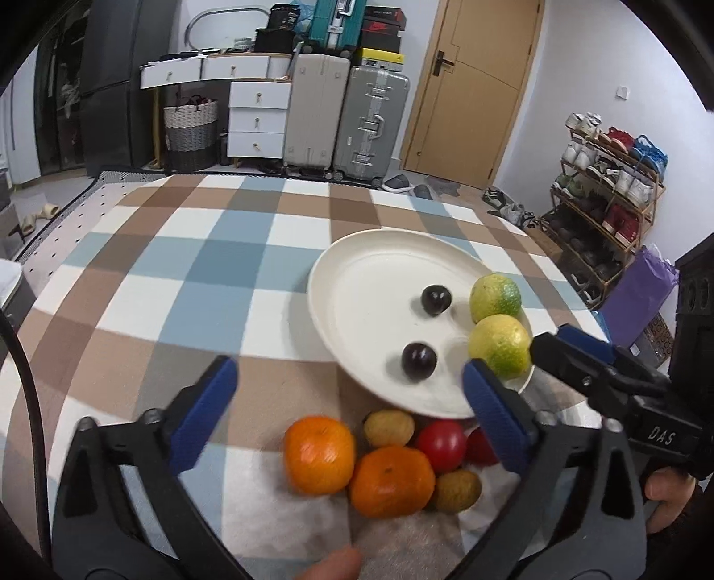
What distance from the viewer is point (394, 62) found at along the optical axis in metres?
1.399

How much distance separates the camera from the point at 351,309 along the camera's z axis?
9.49 inches

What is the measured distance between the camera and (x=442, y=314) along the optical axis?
259mm

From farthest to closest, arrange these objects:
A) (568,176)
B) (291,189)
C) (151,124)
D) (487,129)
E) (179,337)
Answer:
(487,129) → (151,124) → (568,176) → (291,189) → (179,337)

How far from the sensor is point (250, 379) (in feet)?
0.582

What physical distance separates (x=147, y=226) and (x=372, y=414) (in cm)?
34.0

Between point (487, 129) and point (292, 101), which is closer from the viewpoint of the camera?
point (292, 101)

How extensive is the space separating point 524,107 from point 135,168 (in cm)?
358.0

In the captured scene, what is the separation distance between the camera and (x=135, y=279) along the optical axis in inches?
8.43

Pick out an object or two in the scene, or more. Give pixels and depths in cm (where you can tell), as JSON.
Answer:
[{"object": "cream plate", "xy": [362, 286], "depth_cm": 26.5}, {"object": "white cloth", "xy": [286, 527]}, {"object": "shoe rack", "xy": [603, 196]}]

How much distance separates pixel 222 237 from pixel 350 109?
1.509 metres

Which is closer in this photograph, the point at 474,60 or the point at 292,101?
the point at 292,101

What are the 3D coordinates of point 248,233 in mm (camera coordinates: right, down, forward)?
(-121, -55, 308)

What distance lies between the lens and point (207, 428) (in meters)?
0.076

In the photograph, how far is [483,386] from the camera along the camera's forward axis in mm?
88

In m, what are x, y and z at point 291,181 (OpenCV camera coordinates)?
(-0.099, -0.168, 0.441)

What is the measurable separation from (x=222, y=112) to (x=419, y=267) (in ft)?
6.897

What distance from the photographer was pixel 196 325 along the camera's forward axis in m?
0.199
